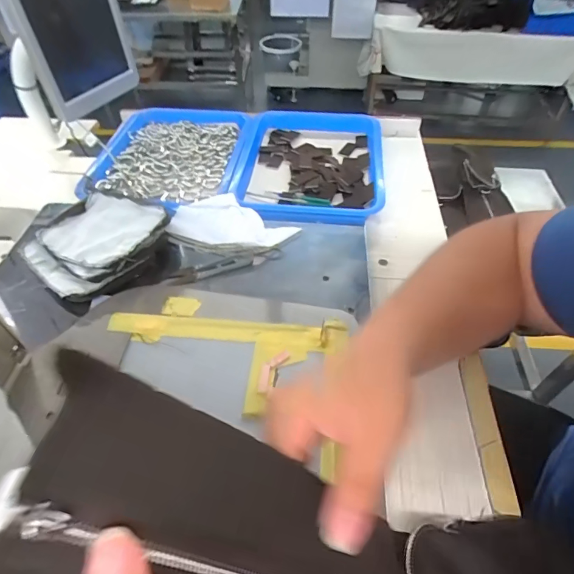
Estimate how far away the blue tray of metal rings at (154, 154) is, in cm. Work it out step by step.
Edge pixels: (75, 193), (254, 119)
Real size ≈ 31.7 cm
Apparent size = √((254 − 75)² + (193 − 119)²) = 194 px
Focal length ≈ 410 px
Depth = focal length × real size / apparent size = 410 × 31.7 / 194 = 67.0 cm
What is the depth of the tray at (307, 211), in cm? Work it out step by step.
Edge pixels: (229, 187), (384, 187)
Real size ≈ 25.1 cm
Apparent size = 384 − 229 = 155 px
Depth = focal length × real size / apparent size = 410 × 25.1 / 155 = 66.4 cm
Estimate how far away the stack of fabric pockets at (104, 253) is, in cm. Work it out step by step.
Edge pixels: (48, 288), (160, 205)
Real size ≈ 17.1 cm
Apparent size = √((160 − 48)² + (288 − 205)²) = 139 px
Depth = focal length × real size / apparent size = 410 × 17.1 / 139 = 50.4 cm
